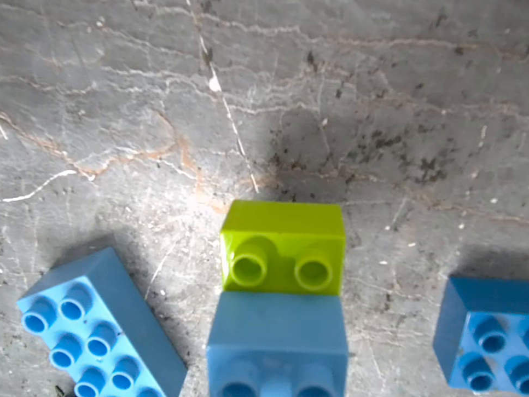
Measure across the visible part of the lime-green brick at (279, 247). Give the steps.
True size ~ 3.1 cm
Endpoints: (221, 245), (344, 250)
Size in the image = sqrt((344 - 221)**2 + (250 - 245)**2) = 123 px
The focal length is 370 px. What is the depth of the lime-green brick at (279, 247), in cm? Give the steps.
Depth = focal length * true size / size in the image = 370 * 3.1 / 123 = 9.3 cm
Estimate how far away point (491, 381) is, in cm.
12.5
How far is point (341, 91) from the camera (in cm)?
11.3
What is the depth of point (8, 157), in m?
0.13
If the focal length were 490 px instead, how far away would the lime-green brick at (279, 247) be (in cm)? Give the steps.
Depth = focal length * true size / size in the image = 490 * 3.1 / 123 = 12.3 cm
